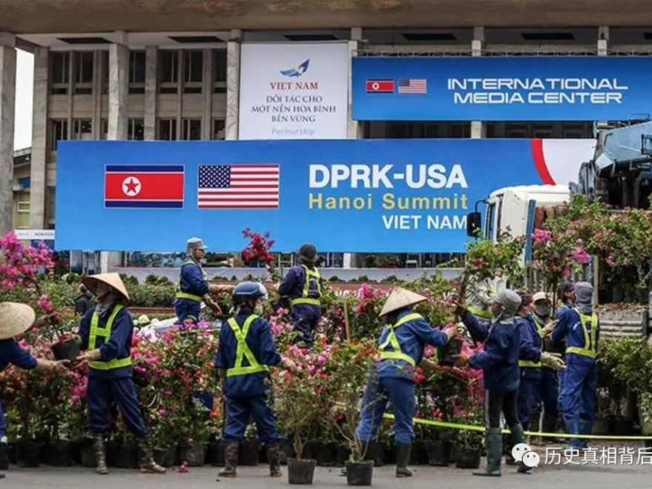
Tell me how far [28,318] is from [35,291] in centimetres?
413

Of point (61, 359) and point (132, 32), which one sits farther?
point (132, 32)

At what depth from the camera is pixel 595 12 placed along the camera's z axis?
57214mm

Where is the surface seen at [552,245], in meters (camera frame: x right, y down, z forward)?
(2.98, 0.02, 18.58)

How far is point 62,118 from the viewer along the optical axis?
2778 inches

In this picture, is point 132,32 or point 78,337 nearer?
point 78,337

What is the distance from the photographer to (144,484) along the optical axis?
38.7 ft

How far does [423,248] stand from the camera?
47194 millimetres

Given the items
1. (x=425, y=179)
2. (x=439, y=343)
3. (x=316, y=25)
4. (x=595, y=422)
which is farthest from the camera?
(x=316, y=25)

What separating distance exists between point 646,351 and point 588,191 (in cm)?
1025

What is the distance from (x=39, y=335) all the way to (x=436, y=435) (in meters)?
4.57

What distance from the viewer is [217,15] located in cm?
5967

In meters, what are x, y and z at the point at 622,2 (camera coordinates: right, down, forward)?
(11.83, -9.63, 56.19)

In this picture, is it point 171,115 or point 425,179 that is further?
point 171,115

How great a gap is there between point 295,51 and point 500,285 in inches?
1739

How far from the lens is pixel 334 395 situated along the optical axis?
12267 millimetres

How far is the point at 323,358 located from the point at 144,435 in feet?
5.70

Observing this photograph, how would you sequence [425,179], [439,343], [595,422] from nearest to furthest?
[439,343] → [595,422] → [425,179]

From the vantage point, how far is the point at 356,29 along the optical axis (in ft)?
198

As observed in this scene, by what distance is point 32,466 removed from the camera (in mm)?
12792

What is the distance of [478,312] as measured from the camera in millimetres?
14729

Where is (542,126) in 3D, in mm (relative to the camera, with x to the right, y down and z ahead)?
(9717, -5288, 63389)

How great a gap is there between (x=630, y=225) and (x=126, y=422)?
988cm
